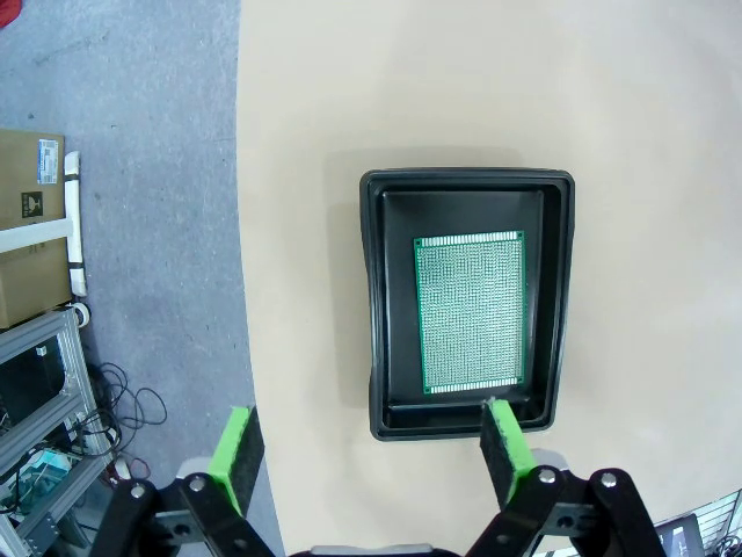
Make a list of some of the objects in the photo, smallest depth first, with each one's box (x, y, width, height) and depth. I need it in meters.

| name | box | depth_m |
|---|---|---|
| black plastic tray | [361, 168, 213, 273] | 0.279 |
| green perforated circuit board | [414, 231, 112, 162] | 0.293 |
| brown cardboard box | [0, 129, 72, 199] | 1.003 |
| white cardboard tube | [64, 151, 23, 146] | 1.076 |
| aluminum frame | [0, 309, 112, 248] | 1.110 |
| black cable | [0, 362, 168, 152] | 1.339 |

